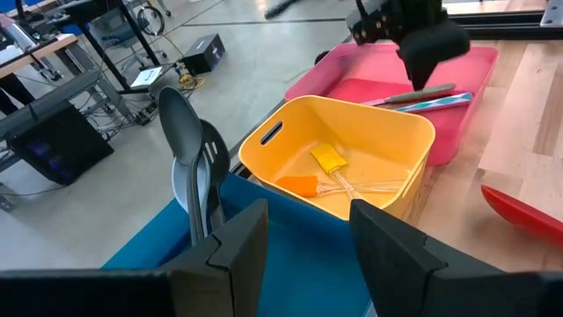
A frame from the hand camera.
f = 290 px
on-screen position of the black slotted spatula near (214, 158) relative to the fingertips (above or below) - above
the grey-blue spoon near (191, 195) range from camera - 31.7 centimeters
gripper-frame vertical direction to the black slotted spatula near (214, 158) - down
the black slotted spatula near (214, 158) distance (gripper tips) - 26.1 centimeters
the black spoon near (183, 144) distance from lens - 33.9 centimeters
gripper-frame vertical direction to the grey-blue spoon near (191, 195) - down
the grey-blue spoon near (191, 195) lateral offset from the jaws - 11.4 centimeters to the left
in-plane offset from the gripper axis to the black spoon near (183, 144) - 13.1 centimeters to the left, 4.2 centimeters down
